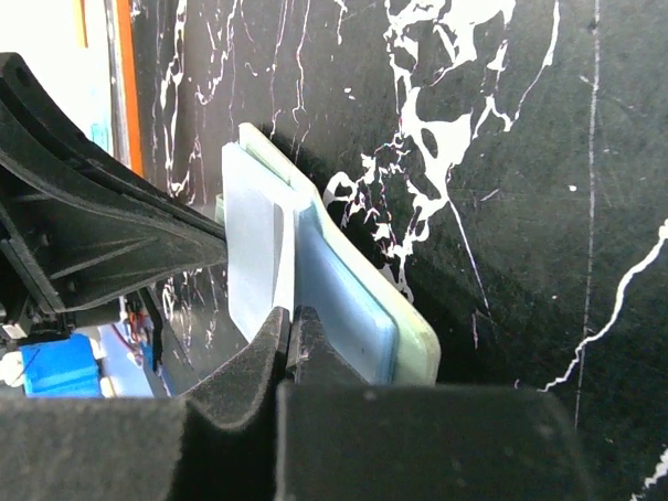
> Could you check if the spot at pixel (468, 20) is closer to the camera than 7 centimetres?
no
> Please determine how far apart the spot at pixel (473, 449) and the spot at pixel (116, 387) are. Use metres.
~0.810 metres
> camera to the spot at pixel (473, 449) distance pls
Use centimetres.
~3.1 centimetres
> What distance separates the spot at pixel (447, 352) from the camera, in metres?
~0.144 metres
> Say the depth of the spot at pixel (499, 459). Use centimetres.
~3.1 centimetres
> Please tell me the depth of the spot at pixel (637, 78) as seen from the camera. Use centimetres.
~9.4 centimetres
